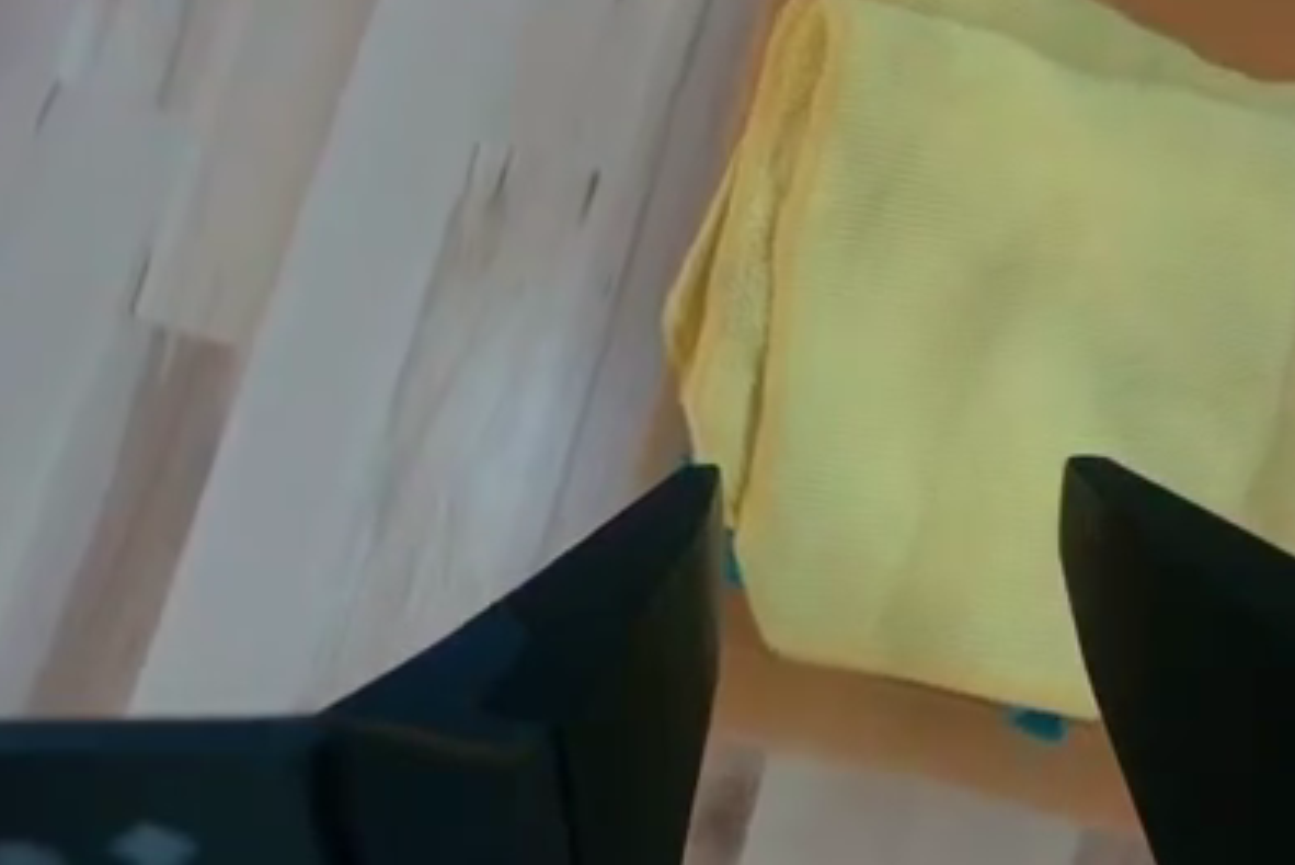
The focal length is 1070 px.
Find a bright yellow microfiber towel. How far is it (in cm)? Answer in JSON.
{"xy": [1046, 261], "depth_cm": 26.7}
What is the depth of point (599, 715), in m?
0.062
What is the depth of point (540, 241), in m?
0.312
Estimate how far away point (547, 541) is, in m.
0.299
